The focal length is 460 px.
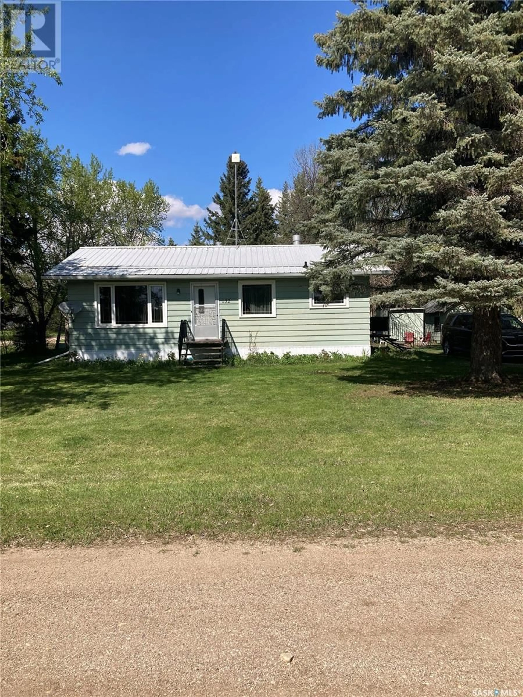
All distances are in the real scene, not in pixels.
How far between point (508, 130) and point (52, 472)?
8403 millimetres

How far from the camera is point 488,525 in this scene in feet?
11.8

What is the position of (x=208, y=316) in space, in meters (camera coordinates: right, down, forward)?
(-1.75, -1.06, 15.27)

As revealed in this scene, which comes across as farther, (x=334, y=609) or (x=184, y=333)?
(x=184, y=333)

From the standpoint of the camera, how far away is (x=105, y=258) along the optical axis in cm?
1703

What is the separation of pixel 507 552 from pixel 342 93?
992 cm

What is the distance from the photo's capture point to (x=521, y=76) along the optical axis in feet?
25.8

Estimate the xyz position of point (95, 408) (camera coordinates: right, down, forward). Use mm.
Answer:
(-3042, 1102, 8445)

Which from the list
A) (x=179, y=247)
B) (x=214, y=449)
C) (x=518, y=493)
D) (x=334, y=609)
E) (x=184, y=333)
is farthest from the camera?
(x=179, y=247)

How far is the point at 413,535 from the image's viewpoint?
3.46m

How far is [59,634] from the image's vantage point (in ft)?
8.14

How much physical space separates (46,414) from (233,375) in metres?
5.28

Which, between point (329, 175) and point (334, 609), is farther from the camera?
point (329, 175)

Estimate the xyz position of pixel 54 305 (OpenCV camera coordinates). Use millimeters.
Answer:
(-10478, -2170, 23266)

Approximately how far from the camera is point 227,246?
18609 millimetres

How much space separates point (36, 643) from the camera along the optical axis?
2.43 metres

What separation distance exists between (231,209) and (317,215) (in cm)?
3538

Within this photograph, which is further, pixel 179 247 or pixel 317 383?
pixel 179 247

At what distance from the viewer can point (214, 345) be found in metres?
14.6

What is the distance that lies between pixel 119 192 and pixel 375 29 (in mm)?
27171

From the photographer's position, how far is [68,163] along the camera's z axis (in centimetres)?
2809

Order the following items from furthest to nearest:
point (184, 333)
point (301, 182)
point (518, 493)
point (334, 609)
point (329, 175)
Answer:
point (301, 182)
point (184, 333)
point (329, 175)
point (518, 493)
point (334, 609)

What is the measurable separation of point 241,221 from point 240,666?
144 feet
